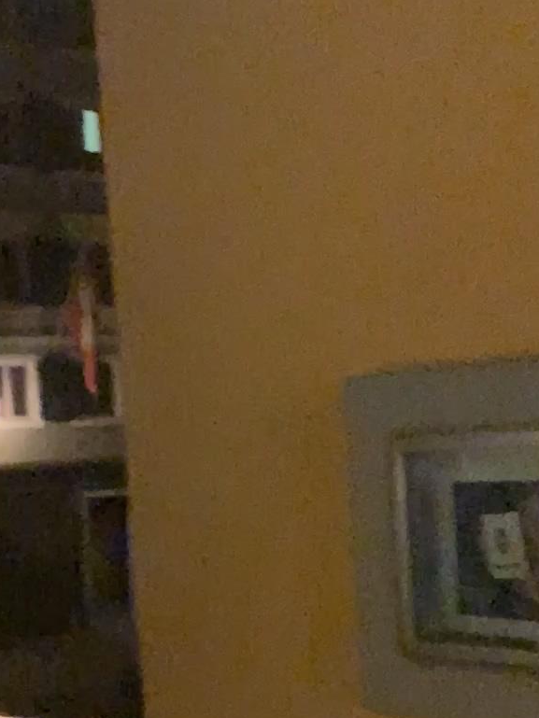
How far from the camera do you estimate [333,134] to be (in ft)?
10.6

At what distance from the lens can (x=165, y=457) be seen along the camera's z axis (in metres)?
3.71

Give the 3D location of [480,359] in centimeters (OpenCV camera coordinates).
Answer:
(40, 0, 287)

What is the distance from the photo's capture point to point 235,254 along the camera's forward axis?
3.50 meters

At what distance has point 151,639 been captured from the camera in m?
3.78

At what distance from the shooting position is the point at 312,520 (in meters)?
3.29

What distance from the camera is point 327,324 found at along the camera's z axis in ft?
10.6

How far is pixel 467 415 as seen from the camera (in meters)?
2.85

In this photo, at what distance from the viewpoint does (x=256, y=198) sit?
343 cm

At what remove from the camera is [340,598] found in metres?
3.21
